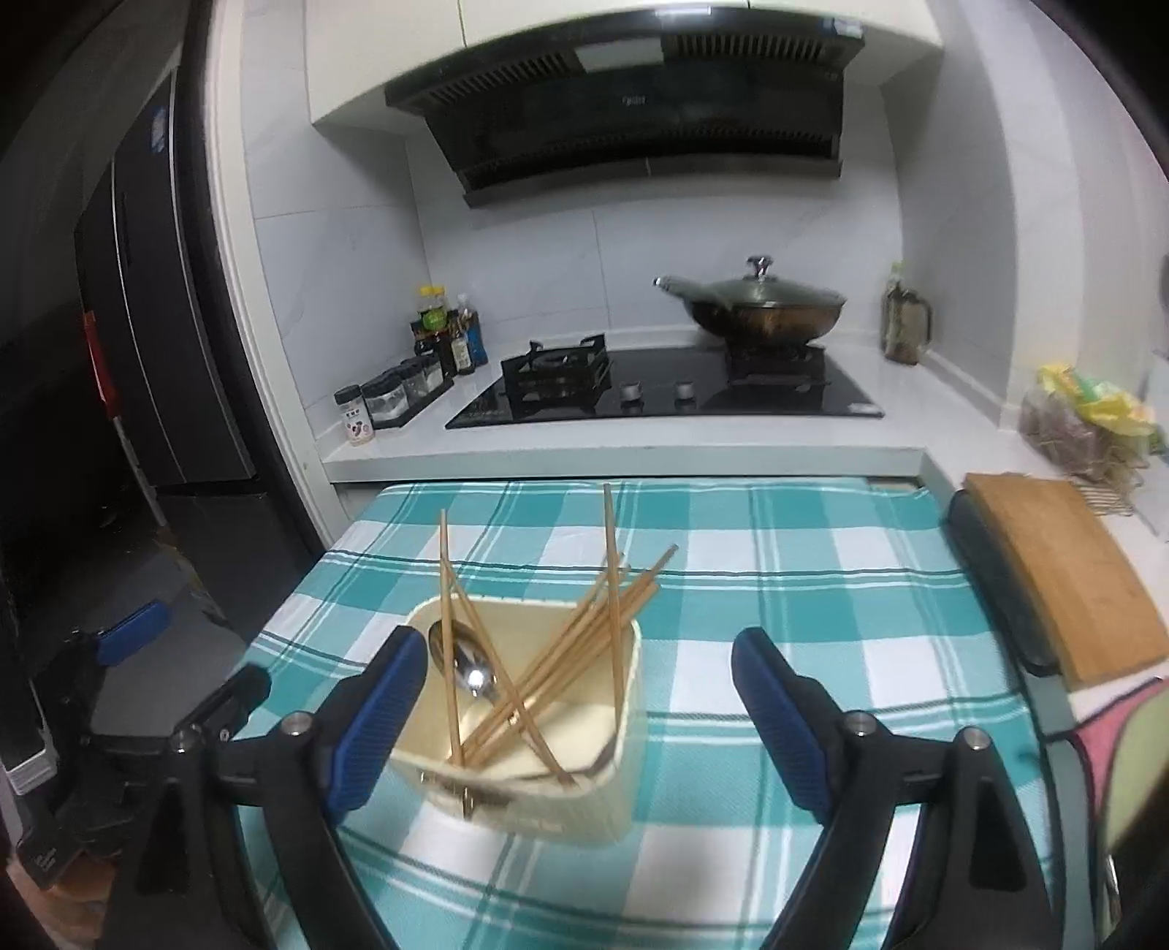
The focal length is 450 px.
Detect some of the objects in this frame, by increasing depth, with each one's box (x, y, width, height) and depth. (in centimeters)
- cream plastic container: [390, 596, 257, 249]; 18.8 cm
- wooden chopstick: [468, 581, 191, 187]; 27.4 cm
- wooden chopstick: [463, 571, 142, 185]; 28.1 cm
- metal spoon: [427, 618, 72, 86]; 30.2 cm
- spice jar: [335, 384, 39, 61]; 78.1 cm
- spice jar: [361, 369, 47, 59]; 81.7 cm
- black gas stove: [446, 335, 437, 93]; 82.9 cm
- spice jar: [399, 357, 31, 49]; 89.2 cm
- spice jar: [418, 352, 26, 40]; 96.0 cm

